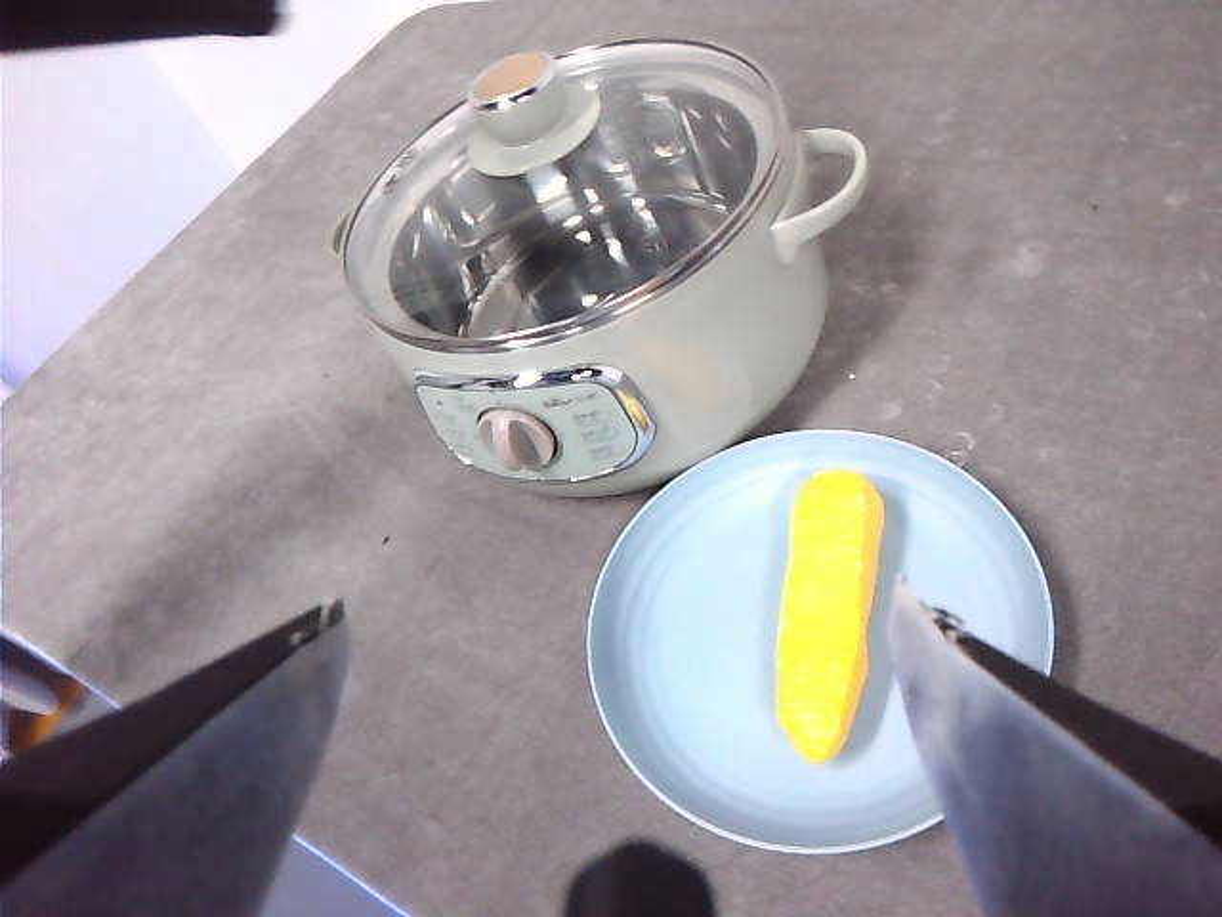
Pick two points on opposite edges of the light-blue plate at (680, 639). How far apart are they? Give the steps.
True span ≈ 19.8 cm
Edges: (680, 813), (939, 459)
Span in pixels = √((939 − 680)² + (813 − 459)²) = 439 px
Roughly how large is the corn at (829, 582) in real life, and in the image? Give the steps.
True span ≈ 12.8 cm
Edges: (811, 761), (841, 470)
Span in pixels = √((841 − 811)² + (761 − 470)²) = 293 px
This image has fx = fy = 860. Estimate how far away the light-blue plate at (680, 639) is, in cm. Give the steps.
Distance = focal length × true span / span in pixels = 860 × 19.8 / 439 = 38.8 cm
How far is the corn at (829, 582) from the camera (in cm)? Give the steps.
Distance = focal length × true span / span in pixels = 860 × 12.8 / 293 = 37.6 cm
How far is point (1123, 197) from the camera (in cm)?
49.4
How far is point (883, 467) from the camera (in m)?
0.42
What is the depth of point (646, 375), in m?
0.39
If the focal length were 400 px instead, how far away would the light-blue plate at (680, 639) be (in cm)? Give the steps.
Distance = focal length × true span / span in pixels = 400 × 19.8 / 439 = 18.0 cm
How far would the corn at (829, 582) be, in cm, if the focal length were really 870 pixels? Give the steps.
Distance = focal length × true span / span in pixels = 870 × 12.8 / 293 = 38.0 cm
